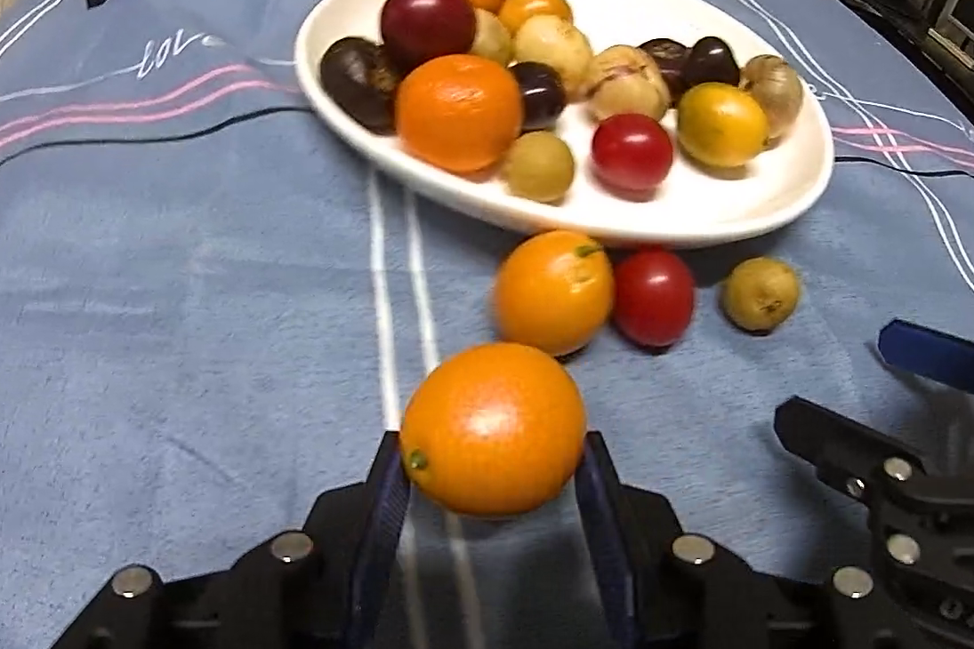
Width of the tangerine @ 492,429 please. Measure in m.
0.037 metres, roughly.
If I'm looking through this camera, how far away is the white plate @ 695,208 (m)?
About 0.210 metres.
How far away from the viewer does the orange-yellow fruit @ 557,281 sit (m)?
Roughly 0.146 metres.
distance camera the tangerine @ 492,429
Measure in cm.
I'd say 10.0 centimetres.
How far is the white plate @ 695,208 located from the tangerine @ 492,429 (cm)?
Around 15.2 centimetres.
